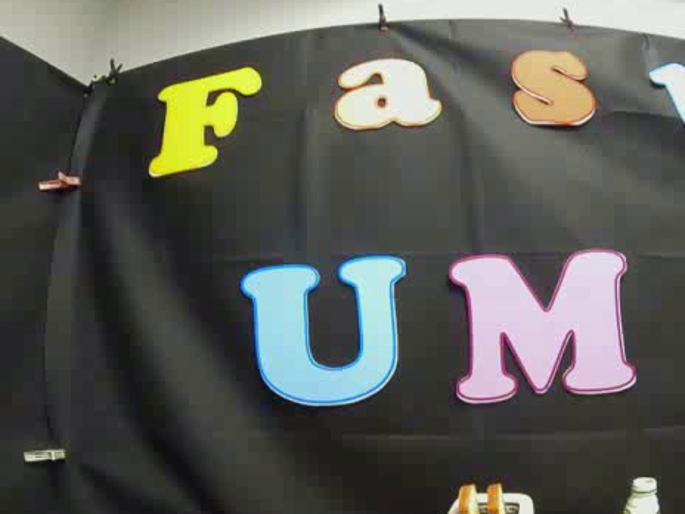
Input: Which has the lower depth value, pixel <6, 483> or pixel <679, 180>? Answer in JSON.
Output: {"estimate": "pixel <6, 483>"}
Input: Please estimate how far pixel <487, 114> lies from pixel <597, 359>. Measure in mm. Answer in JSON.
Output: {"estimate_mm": 620}
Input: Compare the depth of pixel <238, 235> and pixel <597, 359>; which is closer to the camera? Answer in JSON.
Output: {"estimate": "pixel <597, 359>"}
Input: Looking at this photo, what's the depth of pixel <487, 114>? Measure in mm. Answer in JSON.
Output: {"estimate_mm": 960}
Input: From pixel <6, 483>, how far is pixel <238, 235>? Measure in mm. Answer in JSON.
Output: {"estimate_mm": 798}
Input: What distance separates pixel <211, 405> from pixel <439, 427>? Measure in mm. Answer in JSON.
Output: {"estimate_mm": 452}
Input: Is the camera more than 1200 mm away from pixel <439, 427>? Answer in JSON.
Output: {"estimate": false}
